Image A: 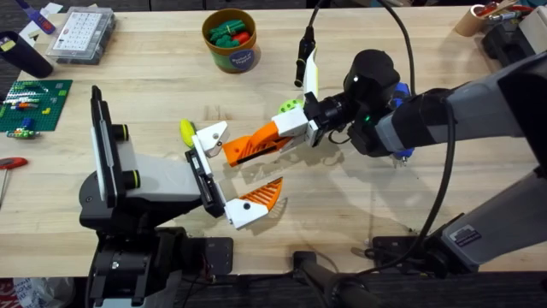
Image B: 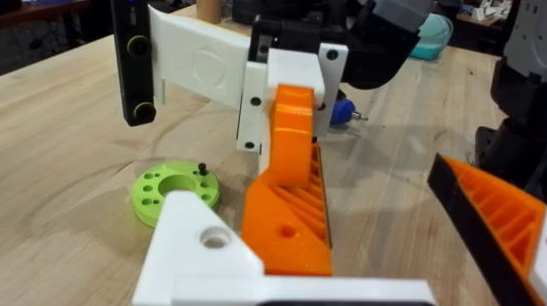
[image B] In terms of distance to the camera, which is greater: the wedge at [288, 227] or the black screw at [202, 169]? The black screw
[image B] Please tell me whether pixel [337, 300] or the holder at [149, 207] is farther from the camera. The holder at [149, 207]
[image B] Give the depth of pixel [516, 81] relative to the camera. 35.7cm
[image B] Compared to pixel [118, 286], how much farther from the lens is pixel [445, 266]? 5.3cm
